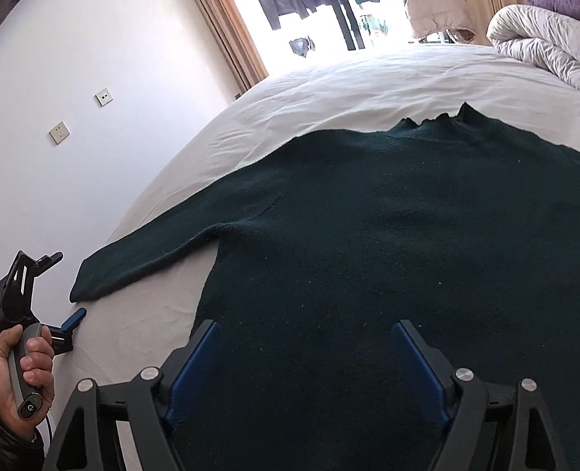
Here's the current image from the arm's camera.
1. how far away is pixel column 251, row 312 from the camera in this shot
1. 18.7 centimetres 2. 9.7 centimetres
1
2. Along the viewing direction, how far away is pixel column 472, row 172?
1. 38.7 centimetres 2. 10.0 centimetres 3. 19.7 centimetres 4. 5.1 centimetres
3
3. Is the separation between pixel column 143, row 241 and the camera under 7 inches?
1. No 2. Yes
1
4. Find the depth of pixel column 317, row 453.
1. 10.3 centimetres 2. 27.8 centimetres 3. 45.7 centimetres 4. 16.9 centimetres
1
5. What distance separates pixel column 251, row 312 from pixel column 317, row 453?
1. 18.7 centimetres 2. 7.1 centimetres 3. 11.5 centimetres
3
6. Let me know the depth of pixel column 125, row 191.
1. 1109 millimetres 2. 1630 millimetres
1
